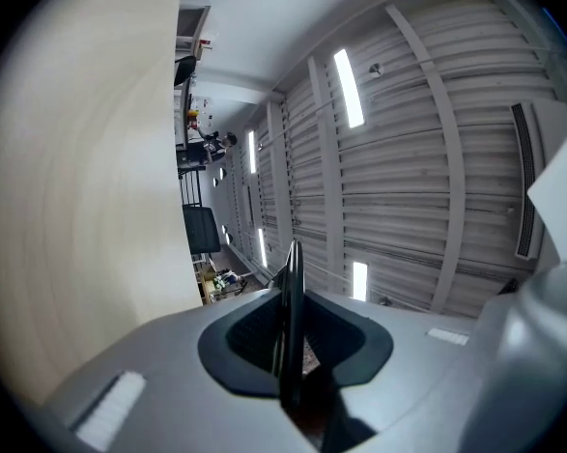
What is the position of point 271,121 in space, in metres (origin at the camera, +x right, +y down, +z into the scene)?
(-0.329, -2.788, 3.322)

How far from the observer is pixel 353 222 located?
2371 mm

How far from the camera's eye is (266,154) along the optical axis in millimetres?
4225

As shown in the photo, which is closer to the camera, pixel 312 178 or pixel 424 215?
pixel 424 215

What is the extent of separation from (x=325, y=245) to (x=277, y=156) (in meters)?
2.48

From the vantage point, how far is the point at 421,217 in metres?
1.43

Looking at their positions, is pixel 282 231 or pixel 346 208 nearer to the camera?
pixel 346 208

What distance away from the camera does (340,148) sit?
2247mm

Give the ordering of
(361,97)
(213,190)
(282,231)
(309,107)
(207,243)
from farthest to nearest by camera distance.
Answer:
(213,190)
(282,231)
(309,107)
(361,97)
(207,243)

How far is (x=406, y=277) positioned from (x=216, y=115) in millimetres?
6121

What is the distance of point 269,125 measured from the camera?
11.171ft

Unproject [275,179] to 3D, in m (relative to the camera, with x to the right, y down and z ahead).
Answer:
(-0.201, -1.200, 3.568)

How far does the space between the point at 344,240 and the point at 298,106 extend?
3.22 meters

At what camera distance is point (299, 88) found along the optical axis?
103.64 inches

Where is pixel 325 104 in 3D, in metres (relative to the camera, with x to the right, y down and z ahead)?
(0.657, -1.962, 1.855)

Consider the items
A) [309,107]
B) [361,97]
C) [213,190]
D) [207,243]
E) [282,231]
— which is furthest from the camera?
[213,190]

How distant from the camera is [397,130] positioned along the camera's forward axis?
1408mm

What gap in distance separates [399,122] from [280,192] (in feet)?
9.47

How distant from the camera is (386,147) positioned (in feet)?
5.27

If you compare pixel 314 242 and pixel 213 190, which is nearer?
pixel 314 242

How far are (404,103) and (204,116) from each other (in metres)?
5.03

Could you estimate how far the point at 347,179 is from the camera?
2284 mm

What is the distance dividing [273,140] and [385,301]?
392.3cm
